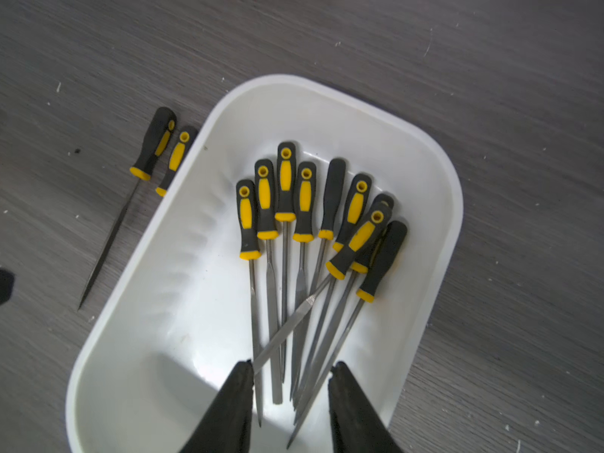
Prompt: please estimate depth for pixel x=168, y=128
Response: 0.219m

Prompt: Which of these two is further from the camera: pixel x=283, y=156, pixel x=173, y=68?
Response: Pixel x=173, y=68

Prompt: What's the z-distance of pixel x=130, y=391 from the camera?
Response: 0.163m

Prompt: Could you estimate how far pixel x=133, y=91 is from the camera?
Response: 0.238m

